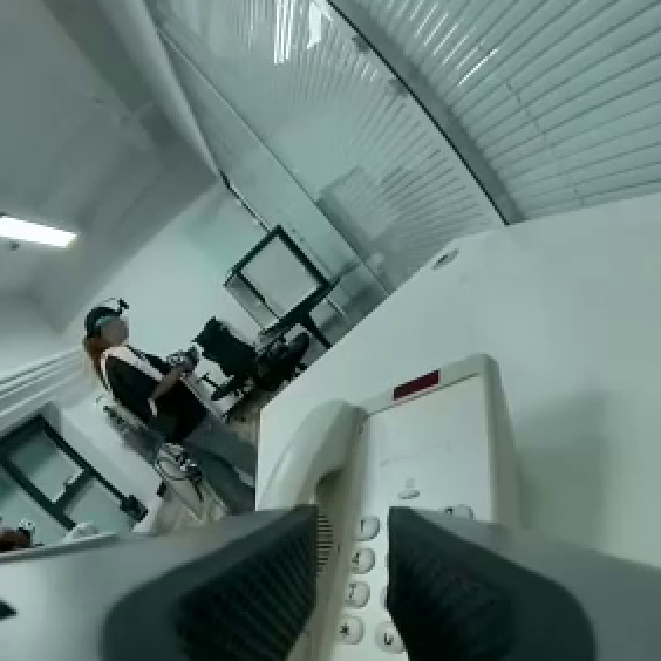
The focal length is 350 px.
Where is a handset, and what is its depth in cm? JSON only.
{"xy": [322, 441], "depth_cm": 23.4}
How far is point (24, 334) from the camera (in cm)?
344.6
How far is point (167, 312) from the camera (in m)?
4.33
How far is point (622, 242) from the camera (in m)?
0.32
